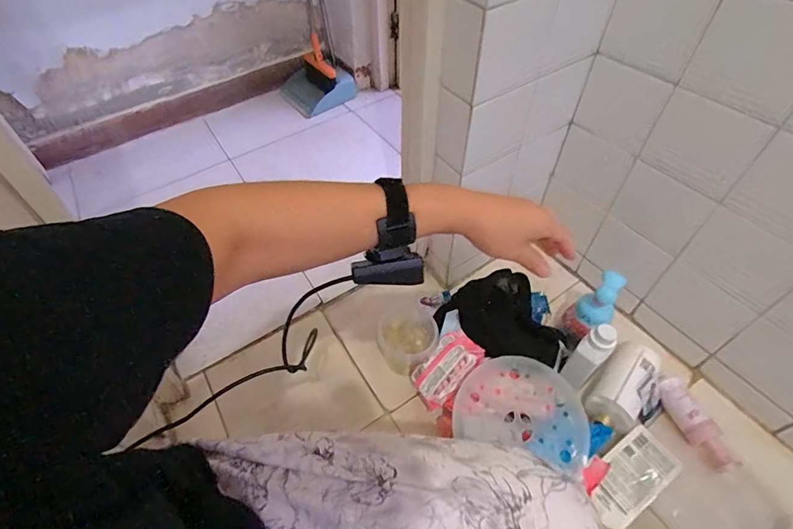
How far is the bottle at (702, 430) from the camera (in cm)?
79.3
